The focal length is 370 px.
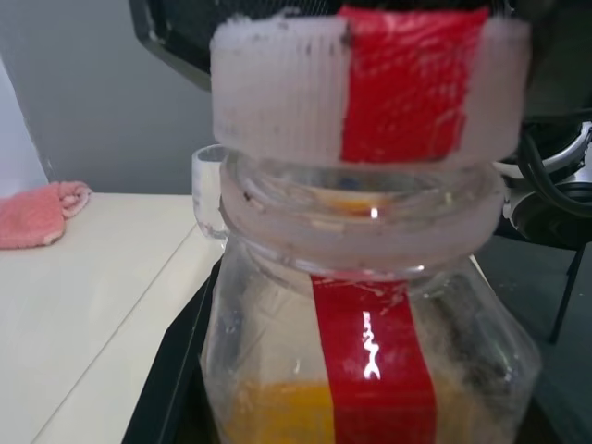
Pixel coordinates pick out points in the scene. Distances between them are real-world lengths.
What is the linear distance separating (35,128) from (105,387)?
0.629 m

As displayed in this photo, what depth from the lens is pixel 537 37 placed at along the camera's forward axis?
0.061m

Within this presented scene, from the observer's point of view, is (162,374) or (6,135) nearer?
(162,374)

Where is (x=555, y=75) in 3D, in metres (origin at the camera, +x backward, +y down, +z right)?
(-0.070, -0.029, 0.050)

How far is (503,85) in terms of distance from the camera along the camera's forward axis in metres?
0.062

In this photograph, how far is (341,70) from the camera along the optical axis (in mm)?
58

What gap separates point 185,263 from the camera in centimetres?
46.1

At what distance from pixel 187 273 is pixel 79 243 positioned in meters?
0.195

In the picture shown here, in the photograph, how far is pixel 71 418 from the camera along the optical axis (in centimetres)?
27.7

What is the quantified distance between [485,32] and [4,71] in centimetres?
85.2

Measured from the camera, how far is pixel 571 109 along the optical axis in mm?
83

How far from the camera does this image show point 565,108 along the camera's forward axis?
3.20 inches

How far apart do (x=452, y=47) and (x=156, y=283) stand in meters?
0.428

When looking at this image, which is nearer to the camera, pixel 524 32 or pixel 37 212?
pixel 524 32

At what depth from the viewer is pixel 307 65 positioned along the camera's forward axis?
6.0 cm

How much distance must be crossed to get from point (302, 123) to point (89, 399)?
0.326m

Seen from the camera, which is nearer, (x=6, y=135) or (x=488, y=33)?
(x=488, y=33)

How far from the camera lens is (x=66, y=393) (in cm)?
29.7

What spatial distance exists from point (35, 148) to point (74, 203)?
20.8 centimetres

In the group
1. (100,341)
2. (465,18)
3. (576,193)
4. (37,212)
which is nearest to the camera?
(465,18)

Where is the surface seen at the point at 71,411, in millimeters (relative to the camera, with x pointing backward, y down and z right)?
(-282, 147, -178)

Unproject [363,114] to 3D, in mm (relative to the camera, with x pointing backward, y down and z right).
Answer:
(-60, -18, 11)

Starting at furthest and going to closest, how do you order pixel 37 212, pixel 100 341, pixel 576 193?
1. pixel 37 212
2. pixel 100 341
3. pixel 576 193
